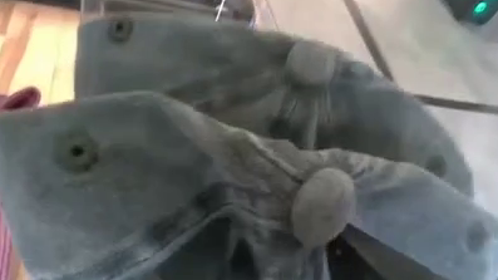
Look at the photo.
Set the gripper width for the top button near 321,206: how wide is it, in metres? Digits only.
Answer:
0.018
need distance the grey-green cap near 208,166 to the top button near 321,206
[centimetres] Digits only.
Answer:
2.8
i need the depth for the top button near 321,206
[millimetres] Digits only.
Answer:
91
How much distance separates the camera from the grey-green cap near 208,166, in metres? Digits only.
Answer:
0.097
